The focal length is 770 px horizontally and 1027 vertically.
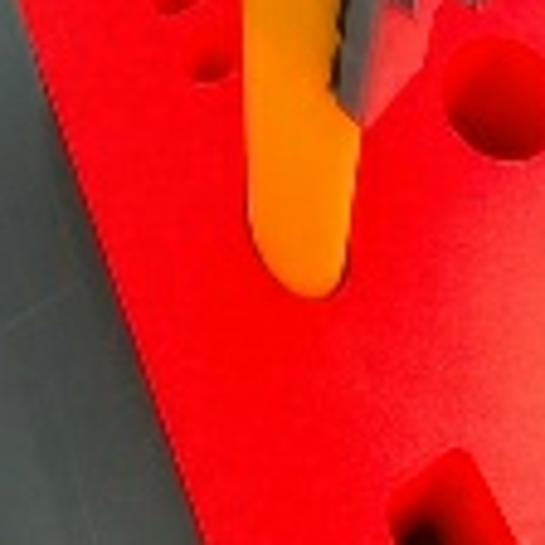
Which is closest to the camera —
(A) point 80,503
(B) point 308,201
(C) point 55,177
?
(B) point 308,201

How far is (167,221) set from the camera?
21.0cm

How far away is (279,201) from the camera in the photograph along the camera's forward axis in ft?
0.579

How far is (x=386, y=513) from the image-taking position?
0.598ft

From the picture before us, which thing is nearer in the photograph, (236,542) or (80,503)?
(236,542)

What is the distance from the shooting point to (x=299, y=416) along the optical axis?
190 millimetres

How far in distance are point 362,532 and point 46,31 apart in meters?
0.148

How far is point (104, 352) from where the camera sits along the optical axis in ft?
0.824

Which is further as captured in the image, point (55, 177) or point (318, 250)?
point (55, 177)

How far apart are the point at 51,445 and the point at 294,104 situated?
13.2 centimetres

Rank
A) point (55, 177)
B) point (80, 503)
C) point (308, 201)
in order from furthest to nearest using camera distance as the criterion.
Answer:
point (55, 177) > point (80, 503) > point (308, 201)

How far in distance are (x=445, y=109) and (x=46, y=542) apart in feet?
0.516

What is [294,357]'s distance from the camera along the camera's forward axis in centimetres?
19.5

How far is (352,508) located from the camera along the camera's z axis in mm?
182

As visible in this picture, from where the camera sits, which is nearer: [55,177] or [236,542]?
[236,542]

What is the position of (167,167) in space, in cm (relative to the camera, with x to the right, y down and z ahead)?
(-3.0, -2.3, 21.7)

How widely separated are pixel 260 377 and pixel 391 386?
0.106 feet

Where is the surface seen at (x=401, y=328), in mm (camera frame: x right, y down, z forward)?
(33, 10, 198)

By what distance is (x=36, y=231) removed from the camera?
267 millimetres

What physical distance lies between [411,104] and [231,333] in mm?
75

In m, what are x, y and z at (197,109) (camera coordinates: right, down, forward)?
(-0.022, -0.036, 0.224)

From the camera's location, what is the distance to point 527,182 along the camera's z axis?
0.697ft

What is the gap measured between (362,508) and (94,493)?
9.1cm
